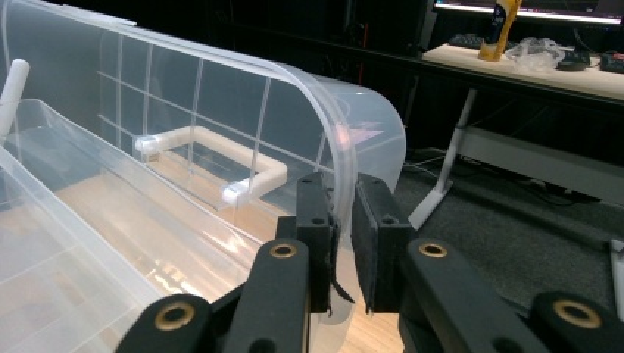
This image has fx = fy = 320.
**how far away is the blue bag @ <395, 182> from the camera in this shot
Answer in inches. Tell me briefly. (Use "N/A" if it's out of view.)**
N/A

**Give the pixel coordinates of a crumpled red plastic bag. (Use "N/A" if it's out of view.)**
N/A

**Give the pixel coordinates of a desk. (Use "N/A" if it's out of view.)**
<587, 81>

